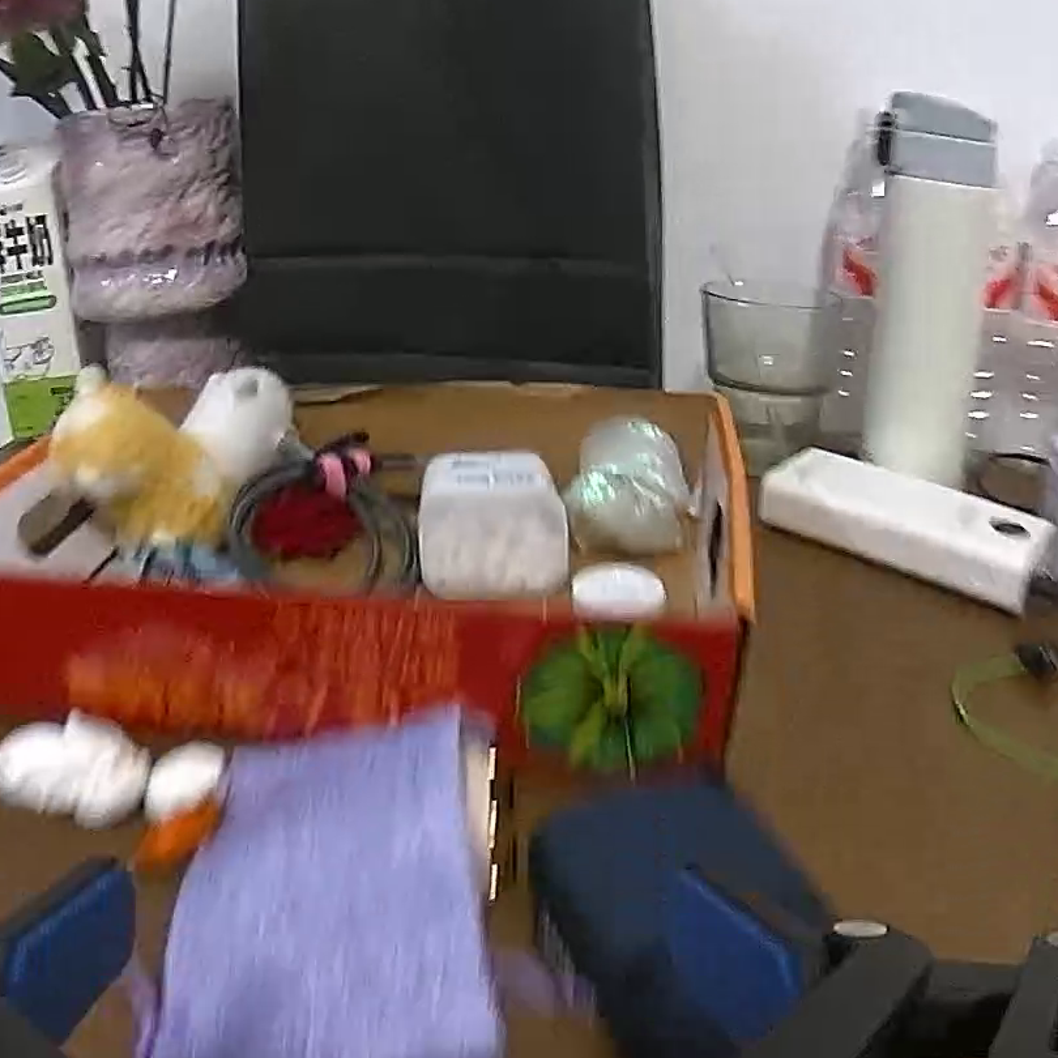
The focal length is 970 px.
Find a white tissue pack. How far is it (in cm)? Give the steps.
Pixel: (490, 525)
Edges: (418, 525), (567, 525)
Span in pixels = 567 − 418 = 149 px
Actual span ≈ 6.5 cm
Depth = focal length × actual span ÷ span in pixels = 970 × 6.5 ÷ 149 = 42.3 cm
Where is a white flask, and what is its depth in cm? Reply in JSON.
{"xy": [928, 289], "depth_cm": 42.3}
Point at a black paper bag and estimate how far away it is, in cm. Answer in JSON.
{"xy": [449, 144], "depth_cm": 49.9}
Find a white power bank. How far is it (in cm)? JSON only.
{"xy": [905, 525], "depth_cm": 42.0}
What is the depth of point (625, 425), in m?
0.43
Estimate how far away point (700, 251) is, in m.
0.58
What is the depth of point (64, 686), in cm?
35.2
